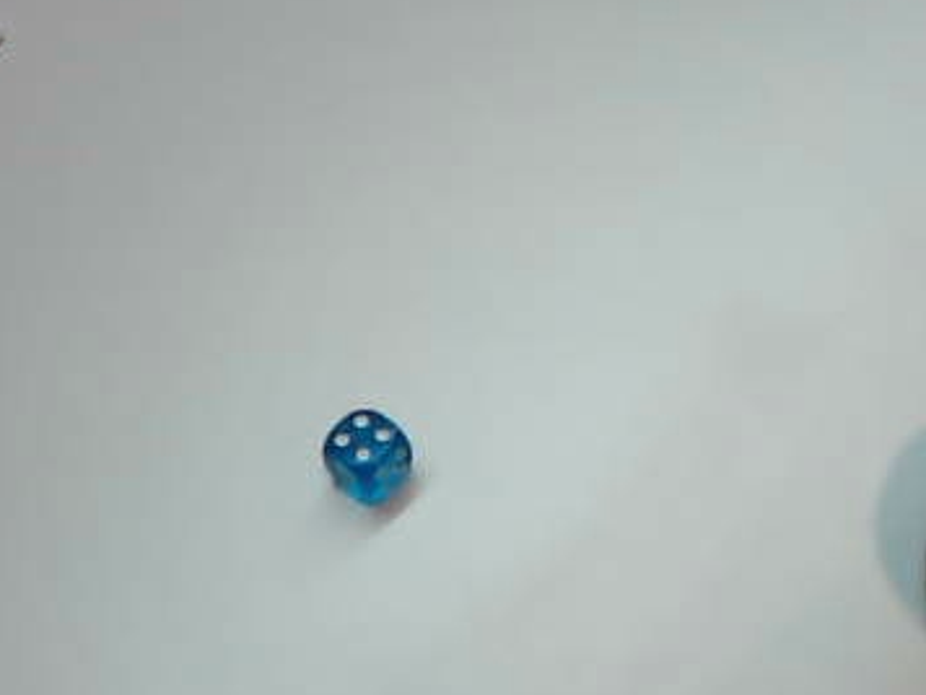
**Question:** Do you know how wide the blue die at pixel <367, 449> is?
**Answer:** 1.5 cm

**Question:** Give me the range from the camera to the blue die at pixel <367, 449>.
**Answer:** 20.0 cm

